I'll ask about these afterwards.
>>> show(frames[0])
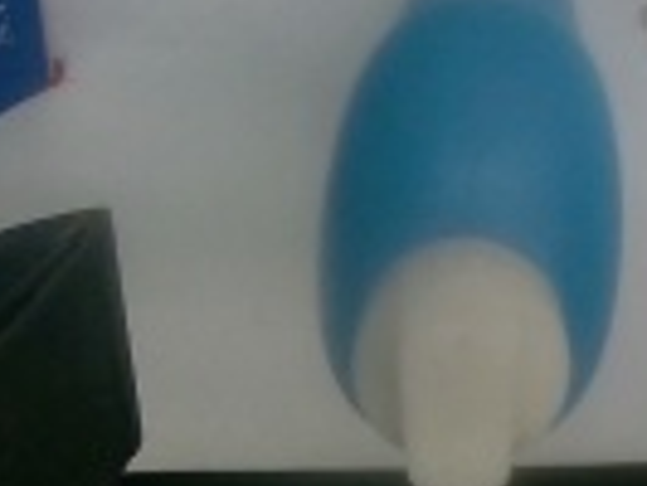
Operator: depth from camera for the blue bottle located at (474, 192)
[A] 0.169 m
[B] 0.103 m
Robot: [A] 0.169 m
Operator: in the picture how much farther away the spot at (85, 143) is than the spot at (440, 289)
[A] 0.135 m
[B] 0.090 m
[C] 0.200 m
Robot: [C] 0.200 m
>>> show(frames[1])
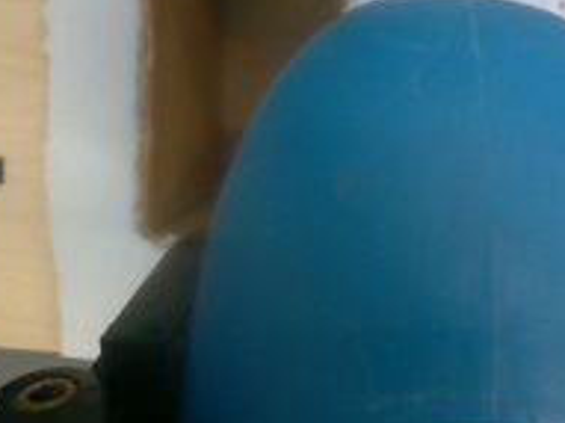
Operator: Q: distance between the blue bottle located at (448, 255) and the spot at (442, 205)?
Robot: 0.006 m.
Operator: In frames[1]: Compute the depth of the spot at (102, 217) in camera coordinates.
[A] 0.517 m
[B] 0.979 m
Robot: [A] 0.517 m
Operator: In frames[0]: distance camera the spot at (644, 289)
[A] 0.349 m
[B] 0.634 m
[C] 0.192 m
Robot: [A] 0.349 m
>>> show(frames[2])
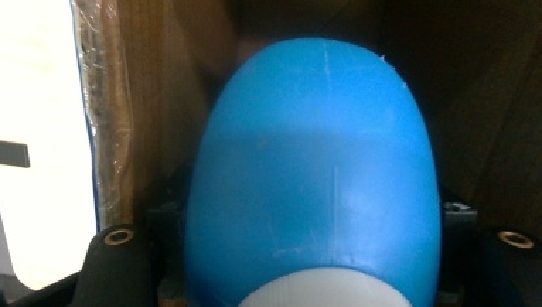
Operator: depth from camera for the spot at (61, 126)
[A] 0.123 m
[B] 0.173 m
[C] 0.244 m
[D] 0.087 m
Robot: [C] 0.244 m
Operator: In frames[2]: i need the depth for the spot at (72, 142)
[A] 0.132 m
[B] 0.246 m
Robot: [B] 0.246 m
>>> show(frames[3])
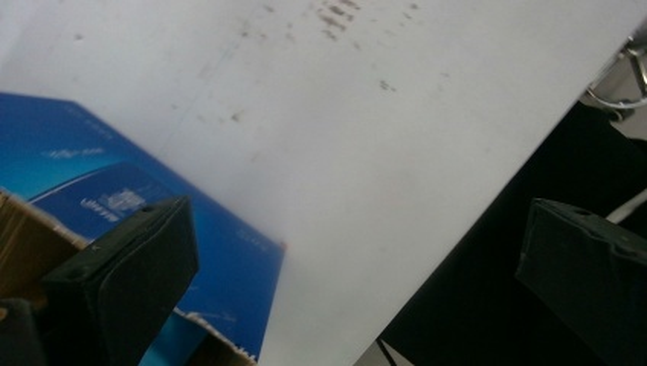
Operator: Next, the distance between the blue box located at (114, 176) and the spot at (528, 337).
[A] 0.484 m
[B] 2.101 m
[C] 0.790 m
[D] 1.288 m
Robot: [A] 0.484 m
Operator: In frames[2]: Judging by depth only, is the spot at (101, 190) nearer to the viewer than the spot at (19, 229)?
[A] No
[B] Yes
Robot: [B] Yes
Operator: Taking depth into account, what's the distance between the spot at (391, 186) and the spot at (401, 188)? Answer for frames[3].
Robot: 0.011 m.
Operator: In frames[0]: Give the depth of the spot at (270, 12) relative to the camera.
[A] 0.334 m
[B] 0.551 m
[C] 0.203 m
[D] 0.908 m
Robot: [A] 0.334 m
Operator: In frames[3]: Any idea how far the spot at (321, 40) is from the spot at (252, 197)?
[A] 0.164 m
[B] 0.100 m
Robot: [A] 0.164 m
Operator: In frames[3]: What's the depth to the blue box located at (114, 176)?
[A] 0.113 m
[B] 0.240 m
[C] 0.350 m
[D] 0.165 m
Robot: [B] 0.240 m
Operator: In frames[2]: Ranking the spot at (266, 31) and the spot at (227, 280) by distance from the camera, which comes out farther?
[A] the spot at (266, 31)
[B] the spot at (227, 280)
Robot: [A] the spot at (266, 31)
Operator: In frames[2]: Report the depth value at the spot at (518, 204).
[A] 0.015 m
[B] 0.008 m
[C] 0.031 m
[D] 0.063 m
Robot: [D] 0.063 m
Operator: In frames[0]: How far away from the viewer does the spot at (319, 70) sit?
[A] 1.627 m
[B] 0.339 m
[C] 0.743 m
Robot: [B] 0.339 m
